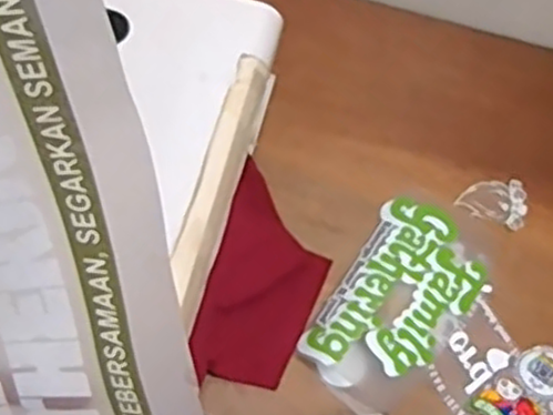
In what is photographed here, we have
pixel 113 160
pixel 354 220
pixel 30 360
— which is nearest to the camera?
pixel 113 160

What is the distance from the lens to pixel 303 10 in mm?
1046

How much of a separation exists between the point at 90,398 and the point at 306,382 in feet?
1.773

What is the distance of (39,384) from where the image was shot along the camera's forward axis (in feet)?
1.015

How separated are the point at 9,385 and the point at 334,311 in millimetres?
564

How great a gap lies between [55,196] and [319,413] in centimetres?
60.0

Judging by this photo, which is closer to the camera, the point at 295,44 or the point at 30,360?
the point at 30,360

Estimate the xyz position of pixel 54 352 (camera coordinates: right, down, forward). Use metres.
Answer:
(-0.092, 0.060, 0.303)

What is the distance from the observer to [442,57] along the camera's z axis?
104.7 centimetres

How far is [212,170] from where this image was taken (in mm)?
719

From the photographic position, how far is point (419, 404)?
831mm

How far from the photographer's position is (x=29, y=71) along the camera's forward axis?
0.810ft

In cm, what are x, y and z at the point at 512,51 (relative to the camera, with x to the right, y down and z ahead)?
(31.1, -20.7, 107.2)

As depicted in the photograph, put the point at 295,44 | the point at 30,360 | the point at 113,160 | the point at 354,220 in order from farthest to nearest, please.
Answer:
the point at 295,44
the point at 354,220
the point at 30,360
the point at 113,160

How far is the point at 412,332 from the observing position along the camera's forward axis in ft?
2.760

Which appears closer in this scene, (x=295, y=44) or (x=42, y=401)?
(x=42, y=401)

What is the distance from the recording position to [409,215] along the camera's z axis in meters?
0.911

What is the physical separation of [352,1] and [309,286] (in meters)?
0.436

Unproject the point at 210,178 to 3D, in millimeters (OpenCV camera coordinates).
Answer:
(-65, -27, 715)

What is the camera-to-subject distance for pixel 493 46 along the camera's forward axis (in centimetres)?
106.8

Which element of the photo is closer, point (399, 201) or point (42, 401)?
point (42, 401)

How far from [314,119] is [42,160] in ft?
2.409

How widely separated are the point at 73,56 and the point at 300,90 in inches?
29.90
